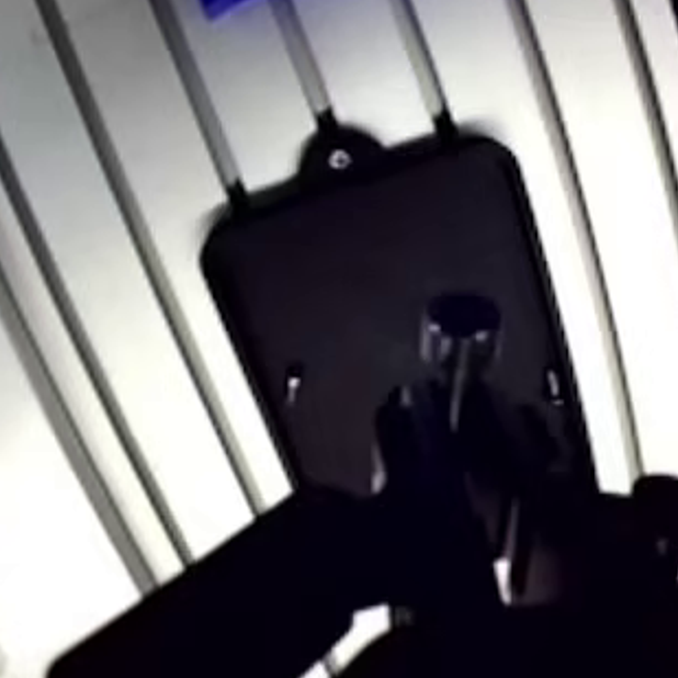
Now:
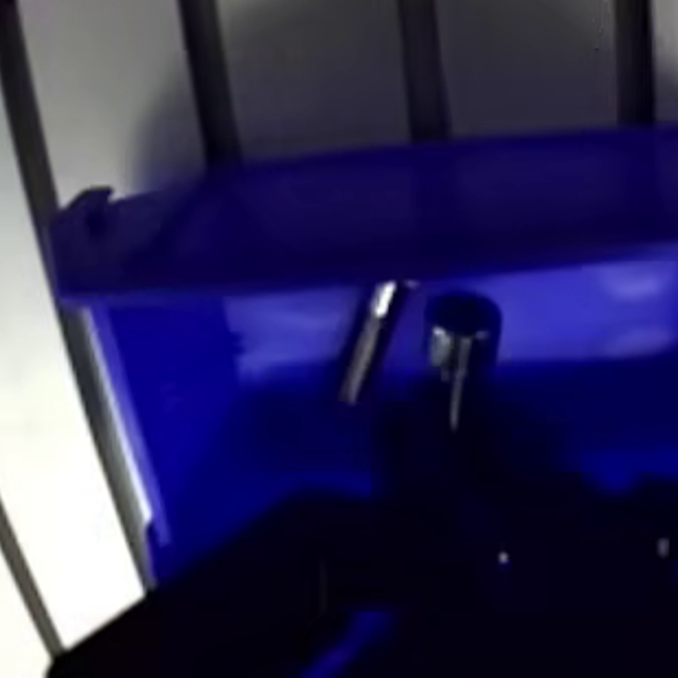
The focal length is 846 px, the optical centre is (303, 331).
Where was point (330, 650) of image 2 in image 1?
on the gripper
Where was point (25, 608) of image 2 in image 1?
[110, 189]
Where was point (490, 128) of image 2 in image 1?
out of view
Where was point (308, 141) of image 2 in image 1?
out of view
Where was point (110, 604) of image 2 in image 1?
[177, 152]
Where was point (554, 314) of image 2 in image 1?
out of view
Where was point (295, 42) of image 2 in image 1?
out of view
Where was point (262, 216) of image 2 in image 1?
out of view
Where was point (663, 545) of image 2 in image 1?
on the gripper
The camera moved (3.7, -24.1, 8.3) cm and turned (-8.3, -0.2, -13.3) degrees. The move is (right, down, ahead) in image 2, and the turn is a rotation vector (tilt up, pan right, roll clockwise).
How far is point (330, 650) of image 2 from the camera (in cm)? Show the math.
In image 1: it moves with the camera, so can't triangulate
Depth by eye ≈ 12.8 cm
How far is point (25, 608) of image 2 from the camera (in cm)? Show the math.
In image 1: (110, 189)
Lens distortion: too large to triangulate
Depth by eye ≈ 28.7 cm
